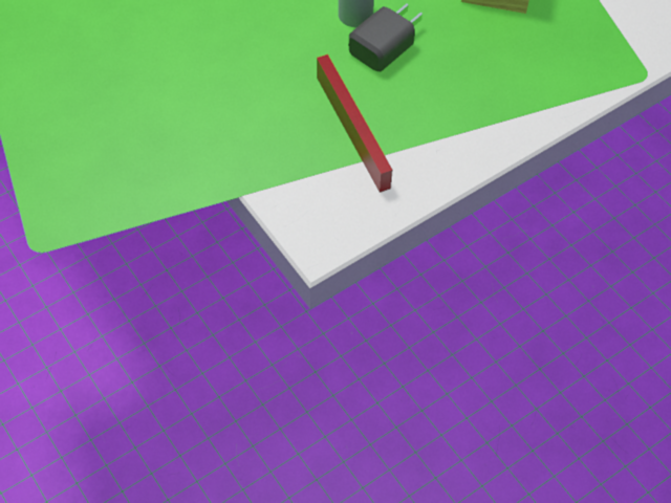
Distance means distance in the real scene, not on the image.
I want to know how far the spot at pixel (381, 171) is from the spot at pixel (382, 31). 11.6 cm
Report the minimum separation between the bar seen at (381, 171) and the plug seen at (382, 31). 2.2 cm
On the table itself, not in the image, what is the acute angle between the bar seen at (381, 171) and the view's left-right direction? 67 degrees
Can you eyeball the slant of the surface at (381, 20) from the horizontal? 1 degree
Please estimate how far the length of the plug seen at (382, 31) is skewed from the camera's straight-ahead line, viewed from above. 41 degrees
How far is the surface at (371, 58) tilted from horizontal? 89 degrees
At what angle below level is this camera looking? 58 degrees
